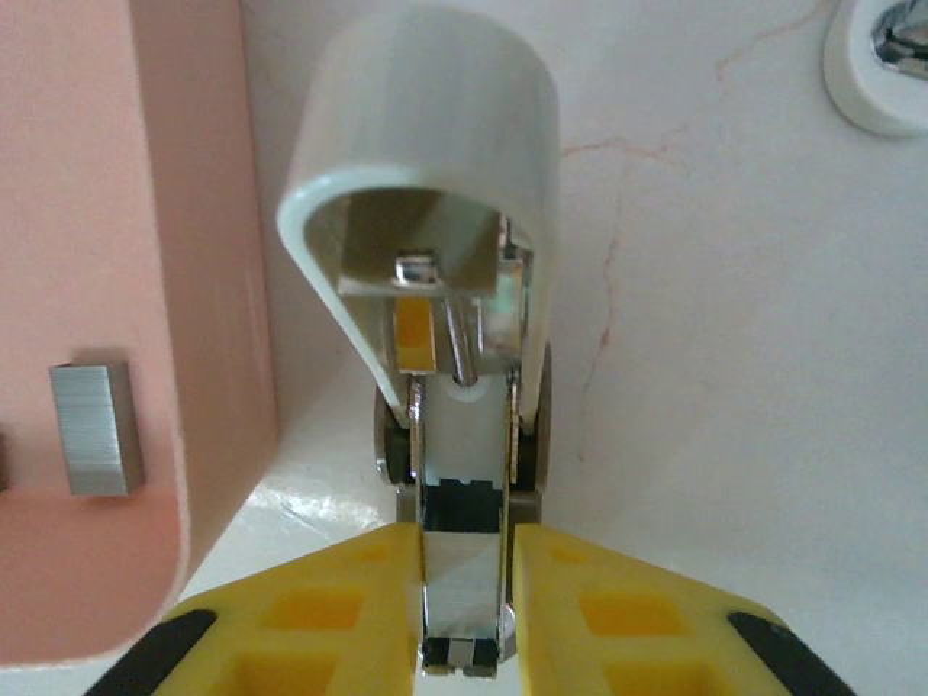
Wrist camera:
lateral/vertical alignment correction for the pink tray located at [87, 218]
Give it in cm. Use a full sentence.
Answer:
To point right at the pink tray located at [87, 218], I need to shift 7.6 cm to the left and 4.5 cm up.
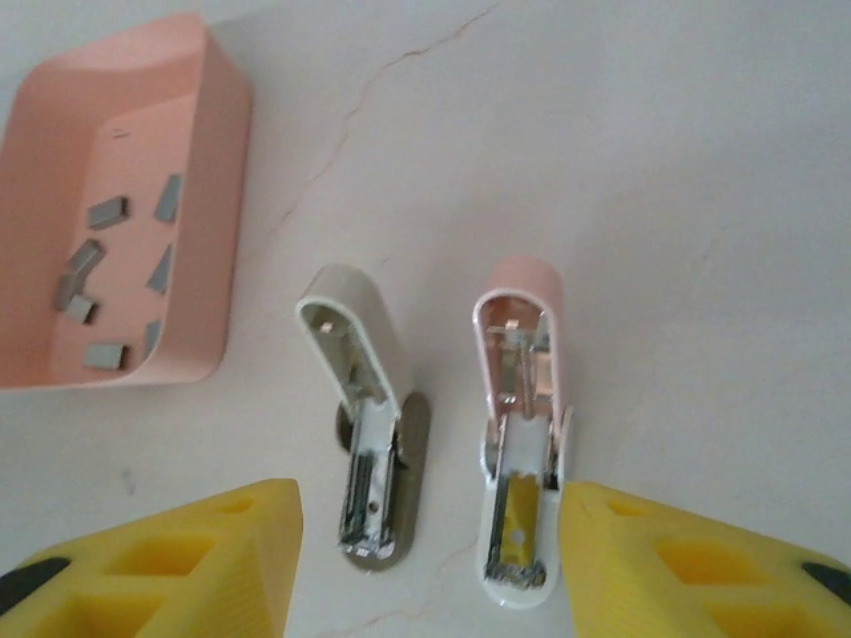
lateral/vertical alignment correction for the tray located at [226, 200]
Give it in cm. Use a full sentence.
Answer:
To point right at the tray, I need to shift 9.7 cm to the left and 1.1 cm up.
